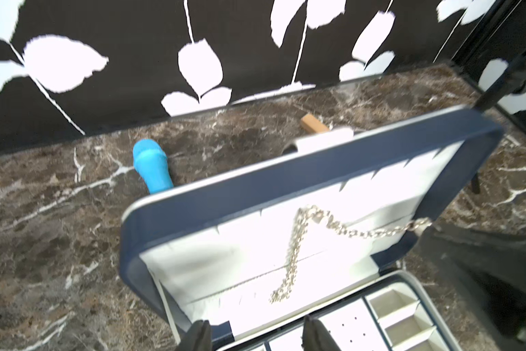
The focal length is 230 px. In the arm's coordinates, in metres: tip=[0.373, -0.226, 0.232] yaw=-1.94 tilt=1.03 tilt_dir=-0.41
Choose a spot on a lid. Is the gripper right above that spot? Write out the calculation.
Lid: pixel (231, 257)
Where the gripper would land: (248, 342)
Offset right in the picture: about -0.015 m
Offset up in the picture: about 0.046 m
Picture right, in the arm's axes = (cos(yaw), sin(yaw)) = (cos(-1.94), sin(-1.94)) = (-0.361, -0.933)
Picture up, in the arm's axes = (-sin(yaw), cos(yaw)) = (0.933, -0.361)
Move = offset right * picture right + offset up * picture up = -0.015 * (-0.361, -0.933) + 0.046 * (0.933, -0.361) = (0.048, -0.003) m
New position = tip + move = (0.373, -0.226) + (0.048, -0.003) = (0.421, -0.229) m
Distance to move = sqrt(0.048^2 + (-0.003)^2) = 0.048 m
Lined up (within 0.02 m)? 0.048 >= 0.02, so no
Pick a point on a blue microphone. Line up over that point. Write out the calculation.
Blue microphone: pixel (149, 157)
Where the gripper would land: (248, 342)
Offset right in the picture: about -0.150 m
Offset up in the picture: about 0.224 m
Picture right, in the arm's axes = (cos(yaw), sin(yaw)) = (cos(-1.94), sin(-1.94)) = (-0.361, -0.933)
Picture up, in the arm's axes = (-sin(yaw), cos(yaw)) = (0.933, -0.361)
Move = offset right * picture right + offset up * picture up = -0.150 * (-0.361, -0.933) + 0.224 * (0.933, -0.361) = (0.263, 0.059) m
New position = tip + move = (0.373, -0.226) + (0.263, 0.059) = (0.636, -0.167) m
Distance to move = sqrt(0.263^2 + 0.059^2) = 0.270 m
Lined up before moving (within 0.02 m)? 0.270 >= 0.02, so no
